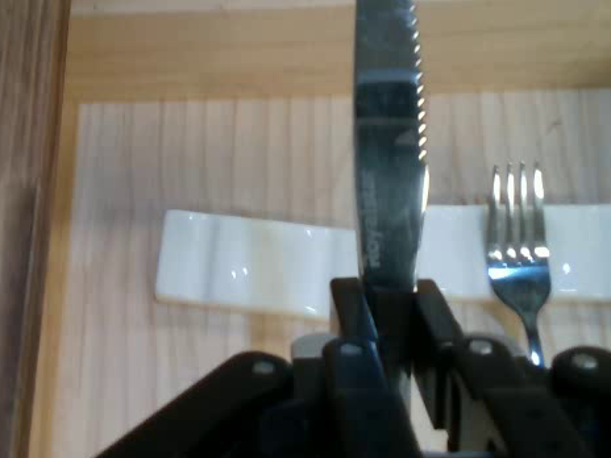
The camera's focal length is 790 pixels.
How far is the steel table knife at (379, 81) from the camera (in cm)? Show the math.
True span ≈ 1.3 cm
Opposite edges: (355, 82), (420, 80)
Apparent span = √((420 − 355)² + (82 − 80)²) = 65 px
Depth = focal length × true span / apparent span = 790 × 1.3 / 65 = 15.8 cm
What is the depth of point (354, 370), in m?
0.129
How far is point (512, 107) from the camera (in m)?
0.410
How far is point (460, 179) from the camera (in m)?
0.401
